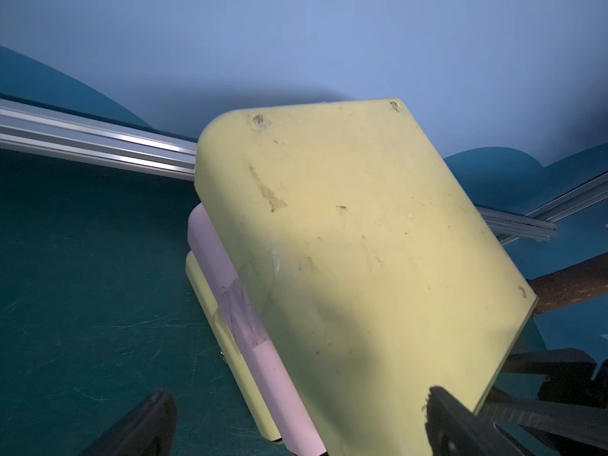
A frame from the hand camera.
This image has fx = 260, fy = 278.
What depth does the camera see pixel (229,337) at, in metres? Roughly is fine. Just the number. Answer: 0.24
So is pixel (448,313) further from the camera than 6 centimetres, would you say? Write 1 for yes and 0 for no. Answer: 1
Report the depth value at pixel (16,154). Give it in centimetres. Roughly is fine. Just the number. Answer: 30
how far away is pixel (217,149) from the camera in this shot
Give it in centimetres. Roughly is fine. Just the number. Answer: 13
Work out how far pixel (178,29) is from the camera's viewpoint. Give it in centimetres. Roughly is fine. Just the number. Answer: 23
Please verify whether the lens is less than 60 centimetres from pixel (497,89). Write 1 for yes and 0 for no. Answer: 1
